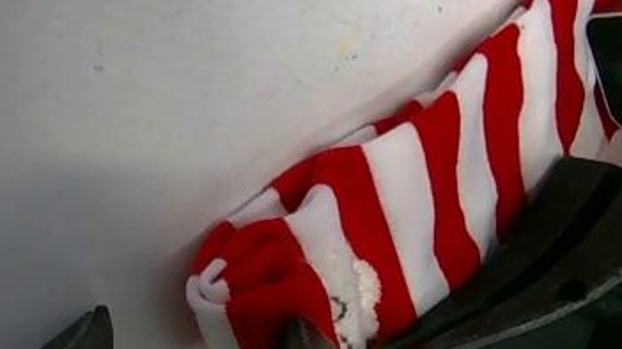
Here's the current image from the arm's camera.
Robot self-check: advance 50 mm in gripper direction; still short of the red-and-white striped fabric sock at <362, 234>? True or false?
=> false
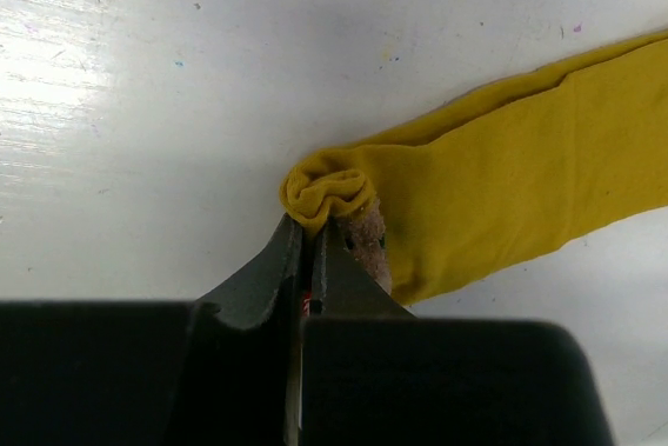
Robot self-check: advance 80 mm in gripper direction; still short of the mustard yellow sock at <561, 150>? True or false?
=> false
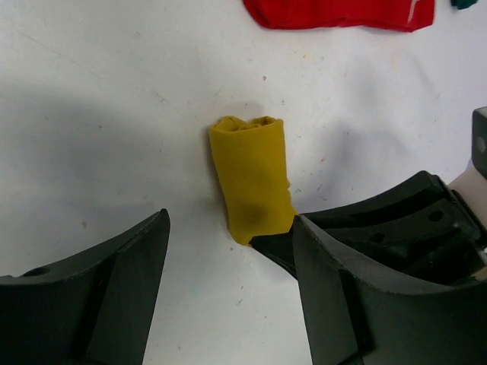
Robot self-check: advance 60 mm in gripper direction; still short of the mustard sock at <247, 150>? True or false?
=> false
